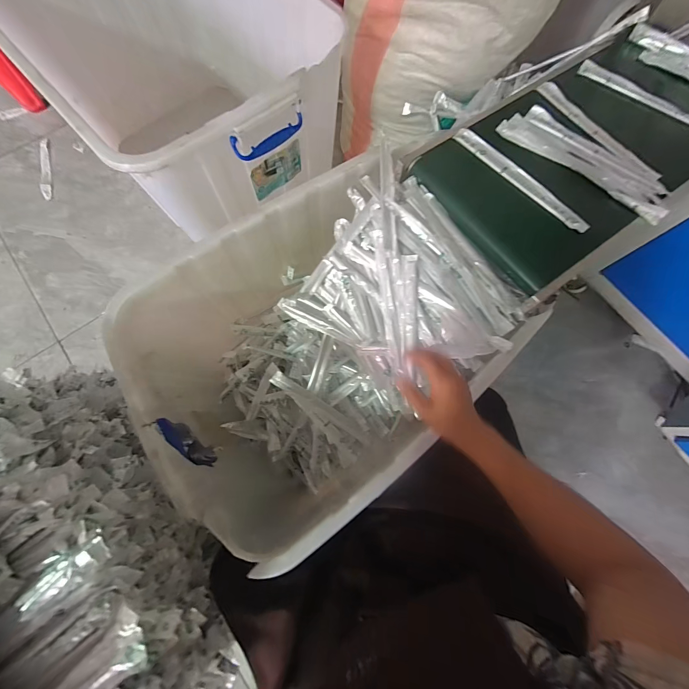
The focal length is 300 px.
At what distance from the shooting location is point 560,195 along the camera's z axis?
20.45 inches

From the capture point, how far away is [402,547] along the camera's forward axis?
1.475 ft

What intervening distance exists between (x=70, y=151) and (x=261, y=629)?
151.8cm

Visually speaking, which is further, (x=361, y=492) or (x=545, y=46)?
(x=545, y=46)

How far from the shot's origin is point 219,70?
3.590ft

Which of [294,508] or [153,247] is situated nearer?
[294,508]

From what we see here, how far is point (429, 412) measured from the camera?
368mm

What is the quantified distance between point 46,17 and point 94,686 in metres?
1.398

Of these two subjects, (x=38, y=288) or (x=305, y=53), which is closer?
(x=305, y=53)

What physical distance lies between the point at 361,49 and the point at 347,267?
0.647 m

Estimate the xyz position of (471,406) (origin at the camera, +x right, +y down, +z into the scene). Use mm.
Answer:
(150, 73, 355)

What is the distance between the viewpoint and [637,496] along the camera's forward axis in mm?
842

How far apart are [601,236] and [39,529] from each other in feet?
2.891

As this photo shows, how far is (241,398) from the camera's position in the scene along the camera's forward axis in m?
0.724

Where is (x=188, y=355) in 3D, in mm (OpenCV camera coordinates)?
(-368, 27, 705)

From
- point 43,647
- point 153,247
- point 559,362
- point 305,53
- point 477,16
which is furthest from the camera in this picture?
point 153,247

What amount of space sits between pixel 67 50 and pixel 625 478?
1981 mm

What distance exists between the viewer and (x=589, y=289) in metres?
0.914

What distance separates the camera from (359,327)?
580 millimetres

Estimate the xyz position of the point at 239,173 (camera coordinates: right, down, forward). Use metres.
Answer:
(-0.238, -0.389, 0.681)

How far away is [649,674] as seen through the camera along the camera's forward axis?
5.80 inches

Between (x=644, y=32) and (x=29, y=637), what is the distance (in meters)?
1.372

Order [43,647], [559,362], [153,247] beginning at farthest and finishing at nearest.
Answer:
1. [153,247]
2. [559,362]
3. [43,647]
